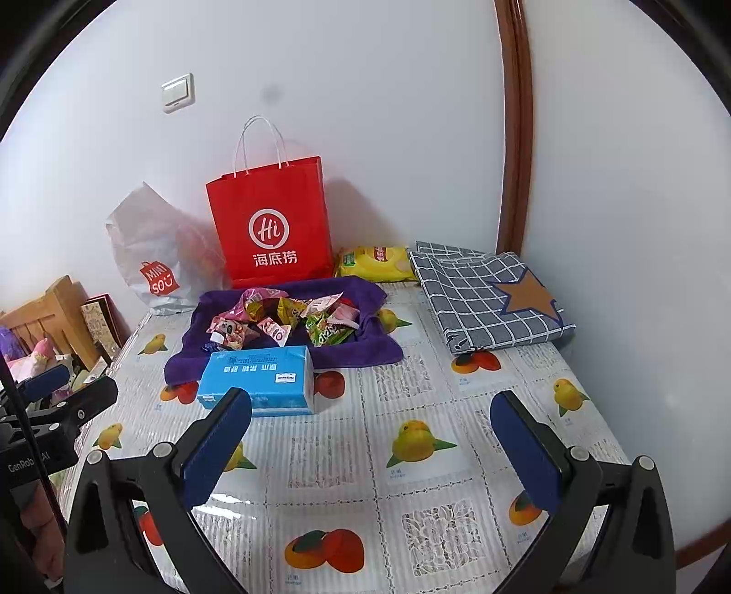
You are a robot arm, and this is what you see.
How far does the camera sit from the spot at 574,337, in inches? around 19 in
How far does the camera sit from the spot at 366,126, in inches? around 20 in
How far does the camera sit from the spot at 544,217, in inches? around 21 in
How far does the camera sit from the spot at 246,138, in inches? around 19 in
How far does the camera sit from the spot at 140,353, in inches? around 17 in
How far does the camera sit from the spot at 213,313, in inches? around 20 in
